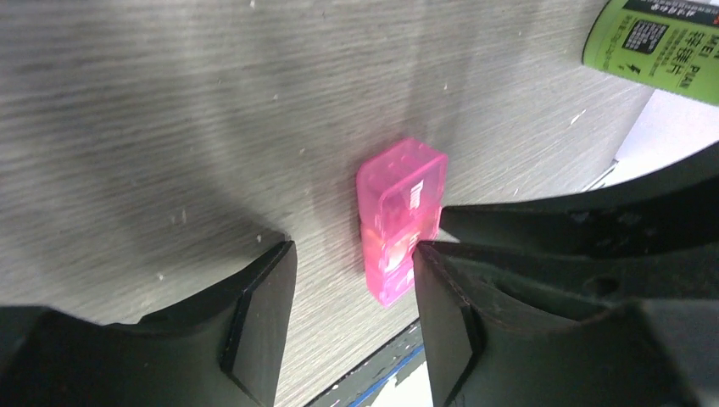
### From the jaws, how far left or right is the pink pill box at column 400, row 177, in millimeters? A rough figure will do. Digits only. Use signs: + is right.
+19

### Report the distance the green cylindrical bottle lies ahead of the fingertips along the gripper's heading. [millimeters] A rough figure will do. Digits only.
128

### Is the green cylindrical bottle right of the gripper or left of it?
right

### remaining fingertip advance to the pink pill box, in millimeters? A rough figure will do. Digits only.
14

